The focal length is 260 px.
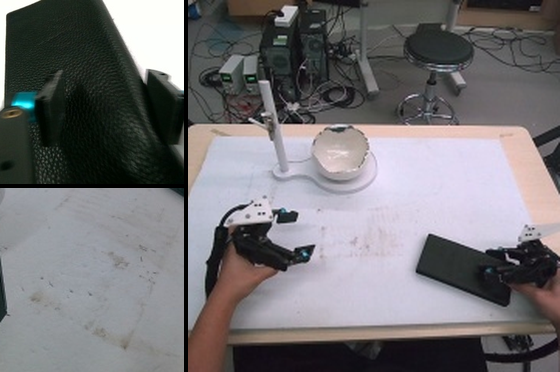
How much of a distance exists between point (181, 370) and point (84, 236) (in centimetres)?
13.4

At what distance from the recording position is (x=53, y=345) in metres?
0.161

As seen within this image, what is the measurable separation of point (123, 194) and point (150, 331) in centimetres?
17.8

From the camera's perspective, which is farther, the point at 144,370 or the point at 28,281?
the point at 28,281

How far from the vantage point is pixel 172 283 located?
20.6 cm

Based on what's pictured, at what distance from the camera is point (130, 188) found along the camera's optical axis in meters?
0.301

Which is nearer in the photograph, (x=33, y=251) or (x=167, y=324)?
(x=167, y=324)

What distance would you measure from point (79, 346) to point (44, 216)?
13.9 centimetres

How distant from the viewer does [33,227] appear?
23.3cm

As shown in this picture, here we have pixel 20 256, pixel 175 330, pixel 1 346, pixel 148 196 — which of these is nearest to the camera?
pixel 1 346

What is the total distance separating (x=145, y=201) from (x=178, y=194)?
5.1cm

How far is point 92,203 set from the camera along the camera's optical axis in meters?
0.270

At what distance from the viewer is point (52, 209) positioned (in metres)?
0.255

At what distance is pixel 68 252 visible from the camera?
216 mm

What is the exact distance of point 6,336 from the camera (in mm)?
161

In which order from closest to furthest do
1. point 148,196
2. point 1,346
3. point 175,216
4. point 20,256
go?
point 1,346
point 20,256
point 175,216
point 148,196

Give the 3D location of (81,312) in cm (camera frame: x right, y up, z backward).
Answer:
(-0.7, -2.2, -17.8)

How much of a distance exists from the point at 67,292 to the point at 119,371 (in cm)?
6.6

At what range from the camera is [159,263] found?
0.721 ft

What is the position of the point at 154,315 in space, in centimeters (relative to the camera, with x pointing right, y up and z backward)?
(4.4, -2.5, -18.4)

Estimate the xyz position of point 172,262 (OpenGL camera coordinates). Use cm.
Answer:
(7.1, 1.6, -22.3)

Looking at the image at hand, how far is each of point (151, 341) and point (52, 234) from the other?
0.126 meters

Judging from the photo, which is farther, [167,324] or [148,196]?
[148,196]
